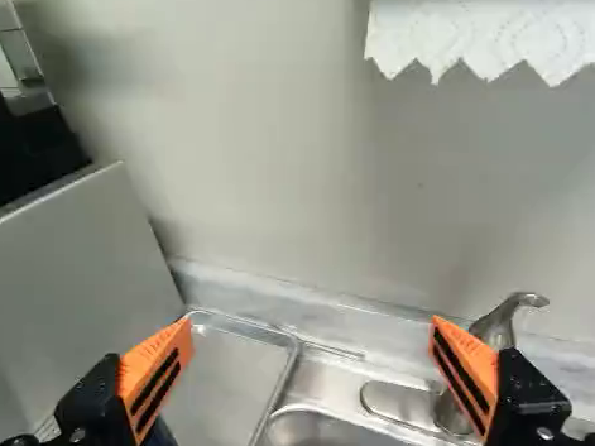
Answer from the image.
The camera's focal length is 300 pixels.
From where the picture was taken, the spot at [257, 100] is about 38 centimeters away.
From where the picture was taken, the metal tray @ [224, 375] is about 48 centimeters away.
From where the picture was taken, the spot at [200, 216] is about 52 centimeters away.
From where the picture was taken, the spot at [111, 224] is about 41 centimeters away.
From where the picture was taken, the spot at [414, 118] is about 33 centimeters away.
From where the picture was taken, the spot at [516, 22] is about 12 centimeters away.
